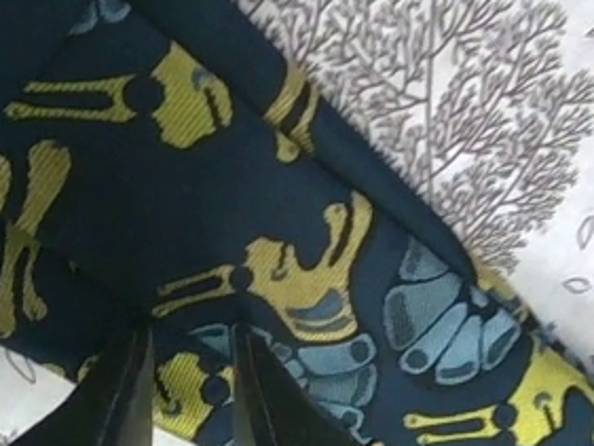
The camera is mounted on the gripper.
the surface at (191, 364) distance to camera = 6.2 inches.
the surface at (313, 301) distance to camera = 6.3 inches.
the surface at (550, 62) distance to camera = 6.5 inches.
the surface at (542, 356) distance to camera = 7.3 inches.
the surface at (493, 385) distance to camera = 7.1 inches.
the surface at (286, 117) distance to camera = 5.7 inches.
